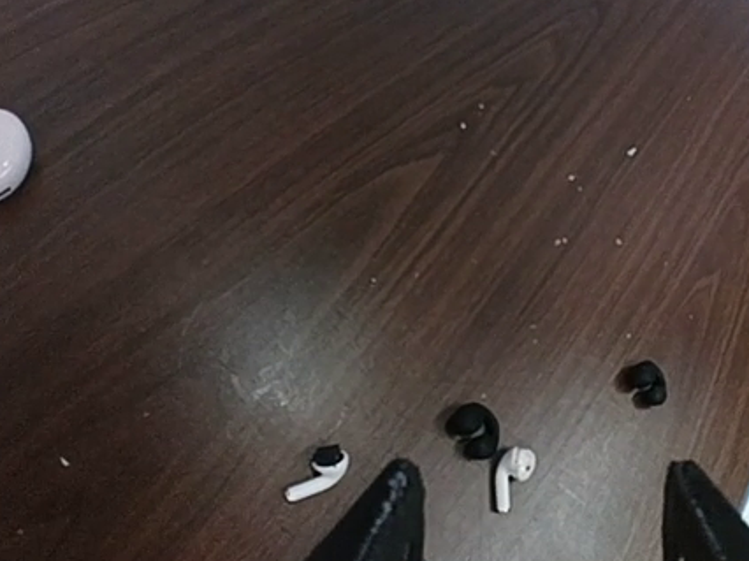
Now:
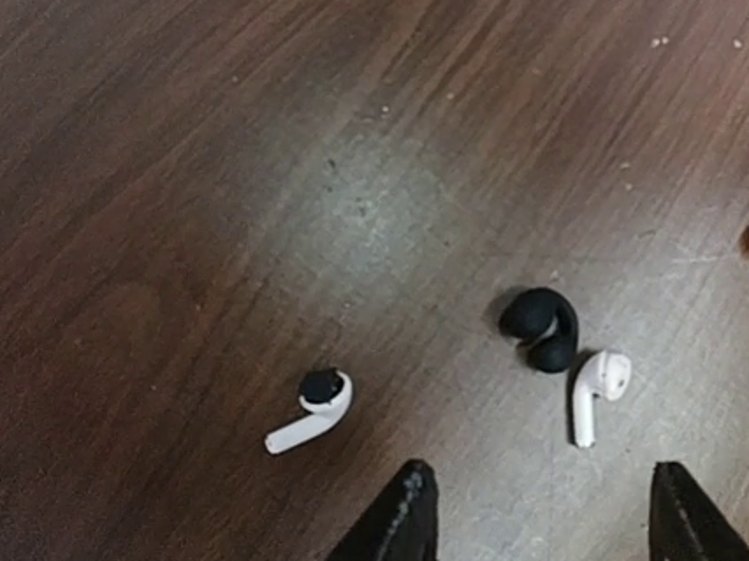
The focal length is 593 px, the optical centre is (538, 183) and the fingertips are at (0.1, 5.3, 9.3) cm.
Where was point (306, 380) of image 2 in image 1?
[318, 451]
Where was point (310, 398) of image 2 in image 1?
[320, 462]
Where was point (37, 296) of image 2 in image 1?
[118, 377]
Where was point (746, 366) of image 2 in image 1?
[620, 467]
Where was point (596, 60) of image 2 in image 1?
[516, 254]
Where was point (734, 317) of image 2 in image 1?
[610, 432]
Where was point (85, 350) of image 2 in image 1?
[151, 421]
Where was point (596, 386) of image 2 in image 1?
[511, 469]
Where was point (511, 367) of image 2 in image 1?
[453, 456]
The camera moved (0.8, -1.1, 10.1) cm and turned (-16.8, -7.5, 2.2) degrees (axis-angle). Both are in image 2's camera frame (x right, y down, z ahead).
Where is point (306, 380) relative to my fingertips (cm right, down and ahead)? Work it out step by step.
Match in image 1: (318, 451)
Lens distortion: too large to triangulate
Depth ≈ 15.5 cm
Right of the camera ≈ -6.6 cm
Down from the camera ≈ 5.7 cm
Offset = (right, down, depth) - fingertips = (-6.6, 5.7, 15.5) - (0.1, 5.3, 9.3) = (-6.7, 0.4, 6.2) cm
Would closing now pinch that exact spot? no
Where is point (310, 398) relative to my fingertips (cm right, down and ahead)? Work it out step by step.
Match in image 1: (320, 462)
Lens distortion: too large to triangulate
Depth ≈ 15.1 cm
Right of the camera ≈ -6.4 cm
Down from the camera ≈ 6.0 cm
Offset = (right, down, depth) - fingertips = (-6.4, 6.0, 15.1) - (0.1, 5.3, 9.3) = (-6.5, 0.7, 5.8) cm
Would closing now pinch that exact spot? no
